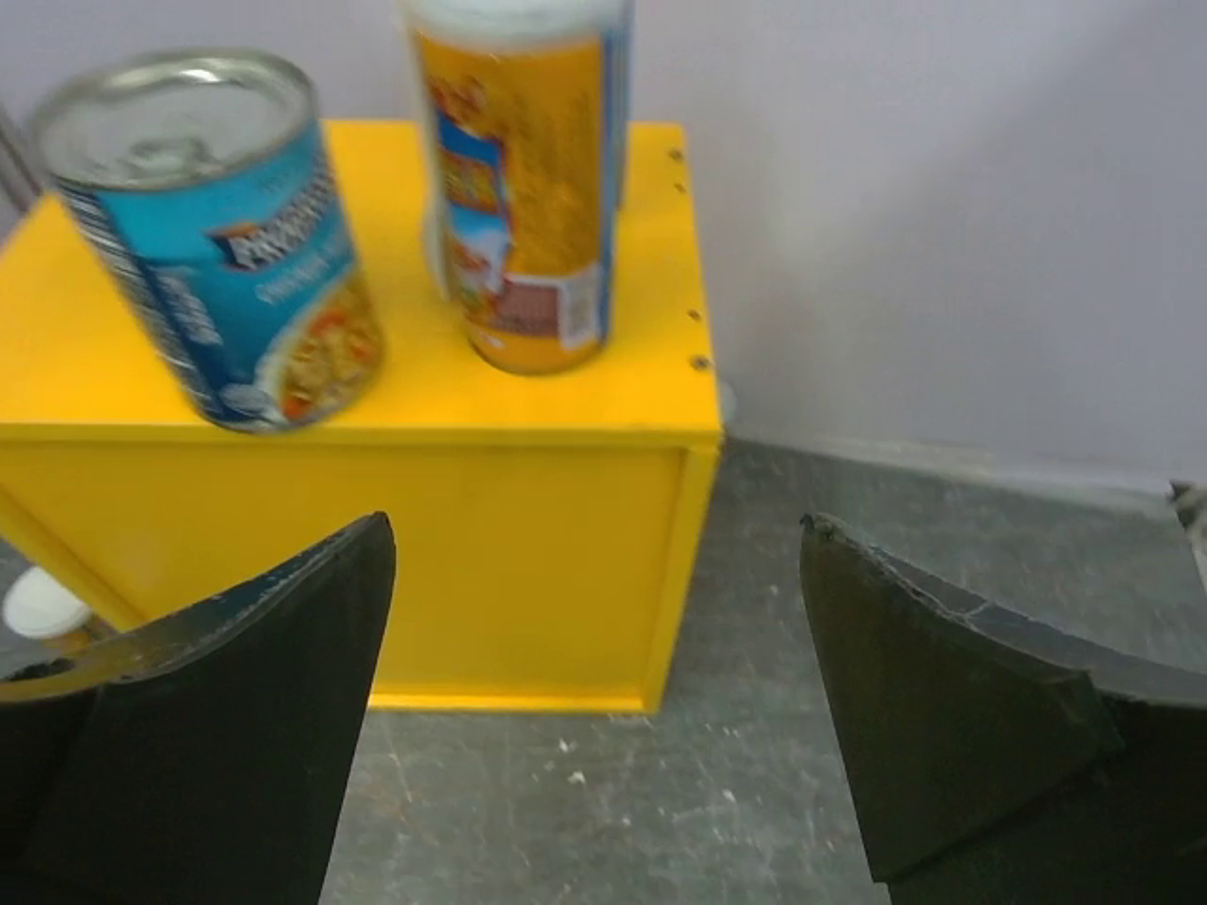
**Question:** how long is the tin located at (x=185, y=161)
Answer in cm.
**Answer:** 13.5cm

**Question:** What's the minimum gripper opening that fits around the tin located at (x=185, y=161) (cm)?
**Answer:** 7.5cm

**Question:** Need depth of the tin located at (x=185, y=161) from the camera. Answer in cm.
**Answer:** 21.6cm

